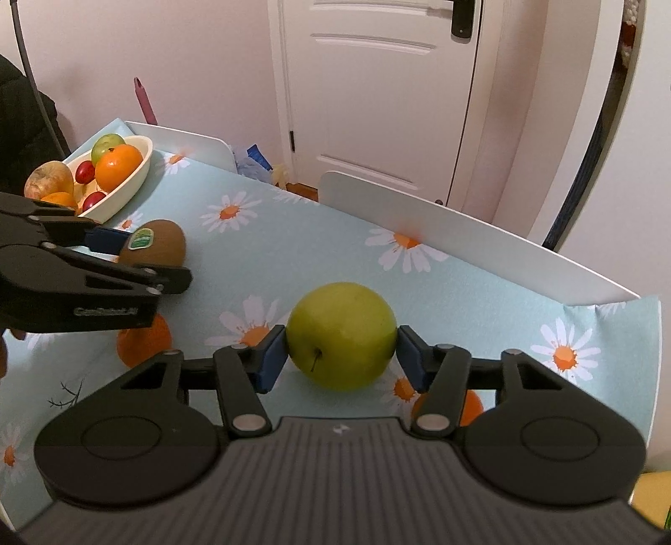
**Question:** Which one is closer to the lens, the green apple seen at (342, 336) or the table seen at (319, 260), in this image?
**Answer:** The green apple

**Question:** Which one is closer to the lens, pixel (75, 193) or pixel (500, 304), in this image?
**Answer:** Pixel (500, 304)

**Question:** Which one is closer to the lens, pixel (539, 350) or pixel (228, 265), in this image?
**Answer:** Pixel (539, 350)

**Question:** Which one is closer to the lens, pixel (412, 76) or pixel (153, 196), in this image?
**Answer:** Pixel (153, 196)

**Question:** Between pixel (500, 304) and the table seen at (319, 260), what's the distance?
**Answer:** 13 cm

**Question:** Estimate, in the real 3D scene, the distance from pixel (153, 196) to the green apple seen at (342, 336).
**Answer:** 28 cm

